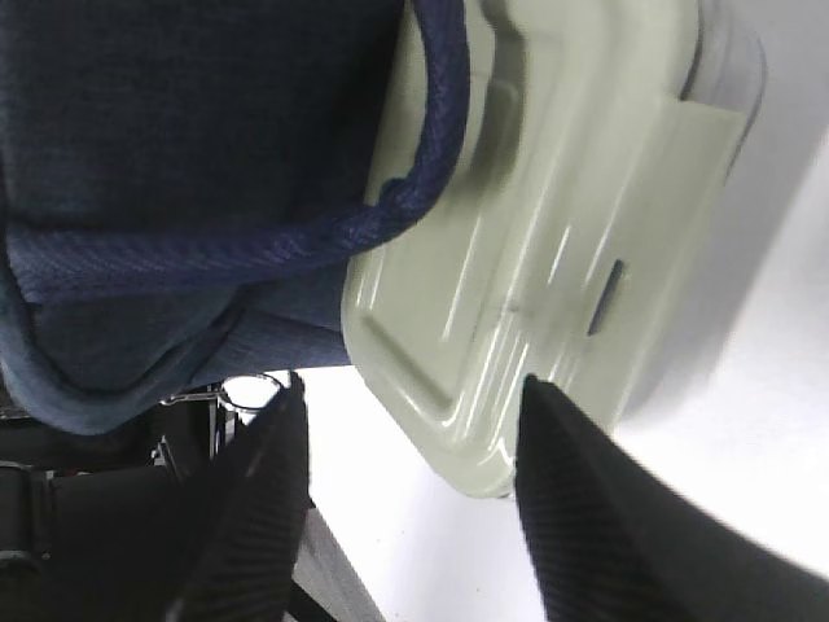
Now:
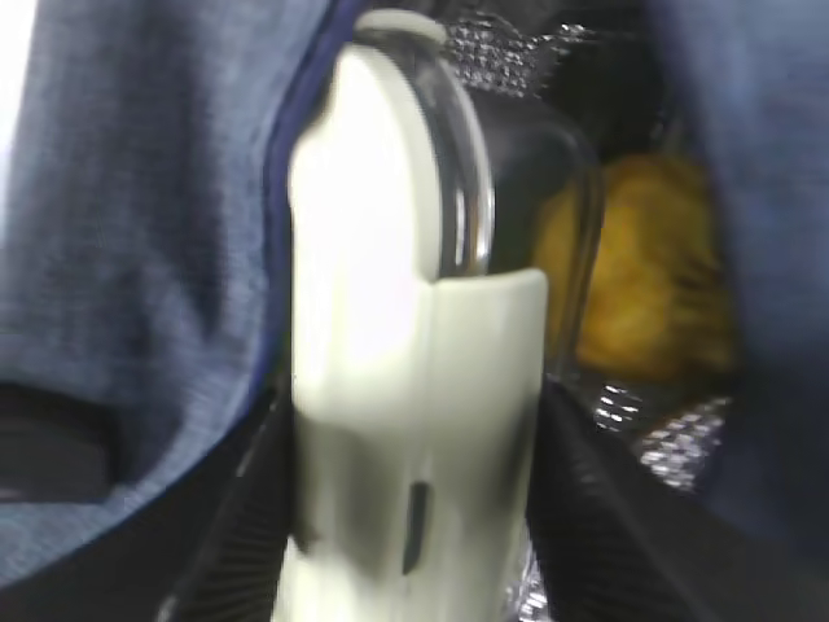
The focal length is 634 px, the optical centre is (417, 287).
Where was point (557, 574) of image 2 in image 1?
on the gripper
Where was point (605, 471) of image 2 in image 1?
on the gripper
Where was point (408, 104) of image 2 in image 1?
out of view
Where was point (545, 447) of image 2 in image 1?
on the gripper
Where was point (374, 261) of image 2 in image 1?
out of view
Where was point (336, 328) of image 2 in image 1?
out of view
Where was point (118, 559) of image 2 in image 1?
on the gripper
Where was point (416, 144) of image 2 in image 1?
out of view
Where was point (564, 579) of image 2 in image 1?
on the gripper
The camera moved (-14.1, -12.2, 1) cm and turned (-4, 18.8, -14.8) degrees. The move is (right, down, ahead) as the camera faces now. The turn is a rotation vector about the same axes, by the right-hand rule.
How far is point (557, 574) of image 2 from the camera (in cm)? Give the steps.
Match in image 1: it moves with the camera, so can't triangulate
Estimated depth ≈ 9.4 cm
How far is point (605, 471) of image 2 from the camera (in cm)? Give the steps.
Match in image 1: it moves with the camera, so can't triangulate
Estimated depth ≈ 8.5 cm
